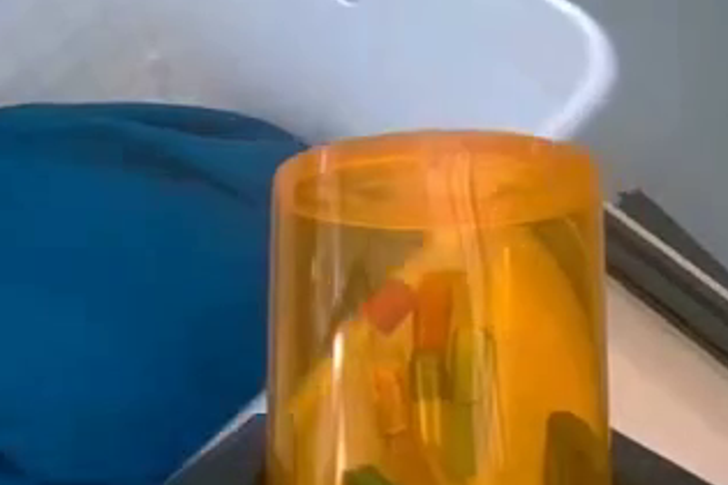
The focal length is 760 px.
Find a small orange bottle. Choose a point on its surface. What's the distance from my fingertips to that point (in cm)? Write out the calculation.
Where the fingertips would meet: pixel (402, 459), depth ~ 10.9 cm
Small orange bottle: pixel (437, 423), depth ~ 7.9 cm
Forward = object depth - fingertip depth = 7.9 - 10.9 = -3.0 cm
Right of the fingertips ~ 0.1 cm
Down from the fingertips ~ -0.9 cm
Distance = sqrt(forward**2 + right**2 + down**2) = sqrt((-3.0)**2 + 0.1**2 + (-0.9)**2) = 3.1 cm
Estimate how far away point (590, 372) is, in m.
0.09
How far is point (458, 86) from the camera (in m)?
0.26
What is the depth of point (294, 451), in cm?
8.4
